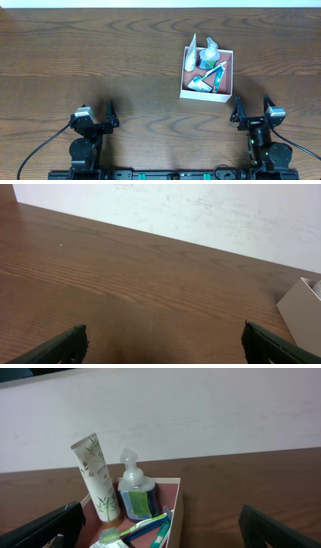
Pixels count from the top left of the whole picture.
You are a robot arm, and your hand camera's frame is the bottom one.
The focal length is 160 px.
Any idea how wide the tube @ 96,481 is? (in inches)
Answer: ~1.9 inches
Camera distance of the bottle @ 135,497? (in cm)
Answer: ~32.8 centimeters
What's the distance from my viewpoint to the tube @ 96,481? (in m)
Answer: ~0.310 meters
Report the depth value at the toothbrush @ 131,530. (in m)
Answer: ~0.313 meters
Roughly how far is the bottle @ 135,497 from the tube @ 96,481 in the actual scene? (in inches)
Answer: ~3.2 inches
